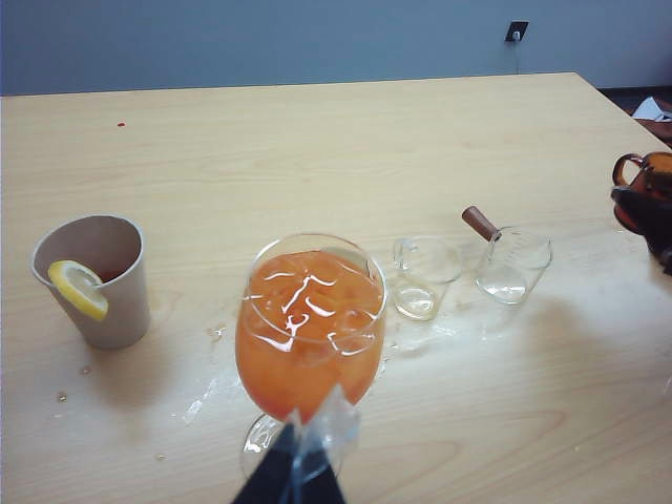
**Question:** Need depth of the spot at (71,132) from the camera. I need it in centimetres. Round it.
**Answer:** 59 centimetres.

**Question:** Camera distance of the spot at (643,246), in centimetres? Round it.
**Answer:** 58 centimetres.

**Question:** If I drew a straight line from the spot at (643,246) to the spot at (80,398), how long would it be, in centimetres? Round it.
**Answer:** 62 centimetres.

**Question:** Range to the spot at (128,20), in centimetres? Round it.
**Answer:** 156 centimetres.

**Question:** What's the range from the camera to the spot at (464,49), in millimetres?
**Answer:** 2123 millimetres.

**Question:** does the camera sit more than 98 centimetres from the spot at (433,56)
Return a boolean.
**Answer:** True

